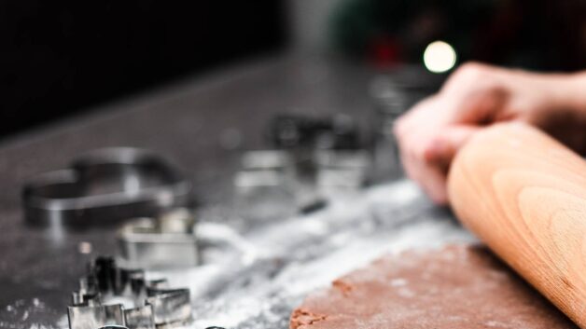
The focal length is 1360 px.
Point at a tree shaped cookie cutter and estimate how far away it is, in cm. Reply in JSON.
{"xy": [125, 301], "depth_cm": 89.4}
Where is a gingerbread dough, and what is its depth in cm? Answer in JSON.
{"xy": [450, 328], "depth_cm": 81.5}
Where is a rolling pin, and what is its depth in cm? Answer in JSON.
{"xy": [580, 239], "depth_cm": 78.4}
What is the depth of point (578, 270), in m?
0.777
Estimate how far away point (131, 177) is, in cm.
119.6
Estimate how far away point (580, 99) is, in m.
1.069
